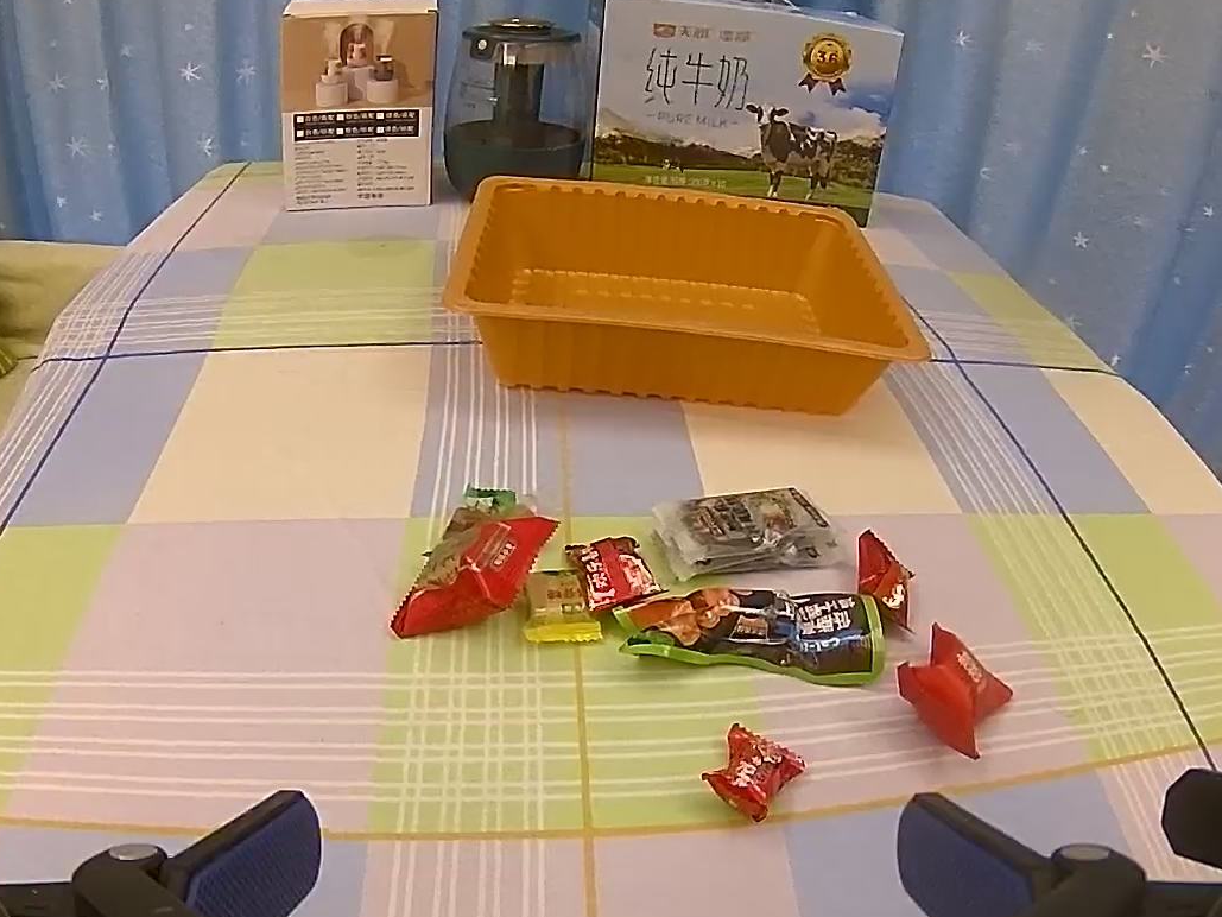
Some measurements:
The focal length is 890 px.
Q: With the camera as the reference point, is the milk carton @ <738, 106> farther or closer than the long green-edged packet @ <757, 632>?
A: Farther
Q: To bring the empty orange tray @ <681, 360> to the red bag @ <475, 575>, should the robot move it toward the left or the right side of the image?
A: Left
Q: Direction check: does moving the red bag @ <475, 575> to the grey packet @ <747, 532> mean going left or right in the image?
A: Right
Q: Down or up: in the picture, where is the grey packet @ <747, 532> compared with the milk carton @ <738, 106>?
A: Down
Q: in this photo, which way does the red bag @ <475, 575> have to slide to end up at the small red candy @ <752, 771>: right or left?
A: Right
